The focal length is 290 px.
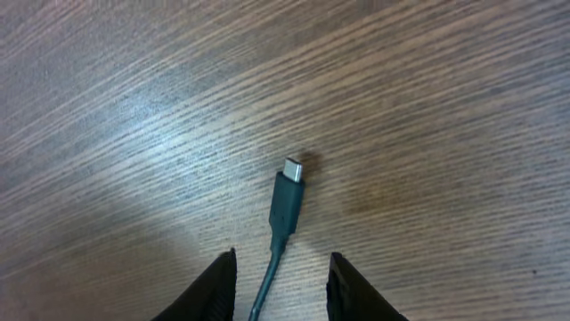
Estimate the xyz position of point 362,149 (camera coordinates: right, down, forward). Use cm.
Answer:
(3.0, -0.4, 10.9)

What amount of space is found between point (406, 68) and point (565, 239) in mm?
79

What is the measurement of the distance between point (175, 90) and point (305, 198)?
7.2 centimetres

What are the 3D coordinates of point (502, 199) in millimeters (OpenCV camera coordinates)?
(77, 14, 100)

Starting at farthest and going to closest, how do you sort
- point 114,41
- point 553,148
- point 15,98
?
point 15,98, point 114,41, point 553,148

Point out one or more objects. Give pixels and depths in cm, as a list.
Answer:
- bare table (444, 106): 10.0 cm
- charger (288, 201): 11.3 cm

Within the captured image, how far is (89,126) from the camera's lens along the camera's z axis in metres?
0.139

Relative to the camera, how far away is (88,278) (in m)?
0.159

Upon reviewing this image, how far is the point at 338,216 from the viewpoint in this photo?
116 millimetres

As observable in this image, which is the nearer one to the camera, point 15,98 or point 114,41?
point 114,41

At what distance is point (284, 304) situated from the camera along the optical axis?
0.130 m

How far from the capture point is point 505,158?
9.8cm

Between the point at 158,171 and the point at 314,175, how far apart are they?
0.073 m

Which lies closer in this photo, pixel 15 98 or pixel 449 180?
pixel 449 180

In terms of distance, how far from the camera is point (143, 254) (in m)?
0.145

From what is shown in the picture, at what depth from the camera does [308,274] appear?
124 millimetres

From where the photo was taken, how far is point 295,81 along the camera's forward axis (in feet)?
0.364

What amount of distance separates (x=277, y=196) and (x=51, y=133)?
0.123 meters
